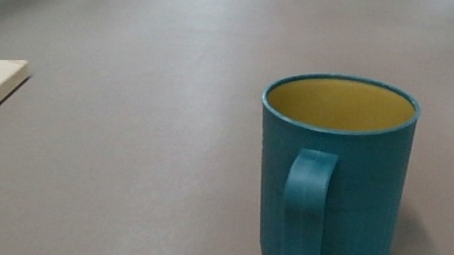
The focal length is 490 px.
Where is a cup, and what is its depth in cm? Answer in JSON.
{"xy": [338, 133], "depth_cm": 20.7}
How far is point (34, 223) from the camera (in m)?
0.291
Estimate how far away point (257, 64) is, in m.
0.606
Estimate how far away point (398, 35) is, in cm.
79.1
